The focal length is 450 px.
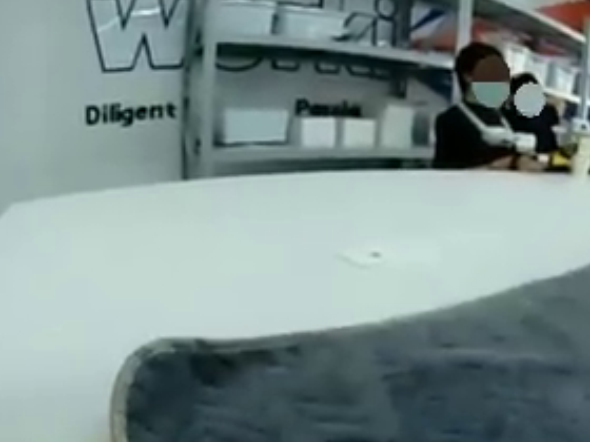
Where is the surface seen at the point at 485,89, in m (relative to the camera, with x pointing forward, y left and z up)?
(1.685, -0.766, 0.570)

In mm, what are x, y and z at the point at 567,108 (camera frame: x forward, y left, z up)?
(3283, -2305, 1064)

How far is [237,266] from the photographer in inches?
17.13

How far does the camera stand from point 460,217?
0.638m

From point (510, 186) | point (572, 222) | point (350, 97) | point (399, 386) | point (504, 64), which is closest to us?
point (399, 386)

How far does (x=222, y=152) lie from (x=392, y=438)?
2143 mm

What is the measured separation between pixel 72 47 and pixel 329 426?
256.5 centimetres

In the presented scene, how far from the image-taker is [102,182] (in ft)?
7.849

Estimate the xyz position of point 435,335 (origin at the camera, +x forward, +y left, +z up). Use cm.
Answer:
(28.3, -9.4, -7.7)

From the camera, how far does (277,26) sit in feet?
7.796

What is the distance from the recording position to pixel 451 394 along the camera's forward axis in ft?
0.700

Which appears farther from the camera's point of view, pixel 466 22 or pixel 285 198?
pixel 466 22

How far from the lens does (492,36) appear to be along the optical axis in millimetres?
3205

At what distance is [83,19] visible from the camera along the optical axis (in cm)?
212.6

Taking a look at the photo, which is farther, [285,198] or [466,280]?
[285,198]

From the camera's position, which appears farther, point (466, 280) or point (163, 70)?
point (163, 70)

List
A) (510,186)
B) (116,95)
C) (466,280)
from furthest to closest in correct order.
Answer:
(116,95) > (510,186) > (466,280)

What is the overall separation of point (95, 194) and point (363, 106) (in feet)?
8.020

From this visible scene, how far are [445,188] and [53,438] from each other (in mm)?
855

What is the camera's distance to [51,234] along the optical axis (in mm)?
564

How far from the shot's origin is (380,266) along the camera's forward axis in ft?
1.412

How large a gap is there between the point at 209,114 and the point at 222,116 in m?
0.383

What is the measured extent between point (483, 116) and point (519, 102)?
1057mm
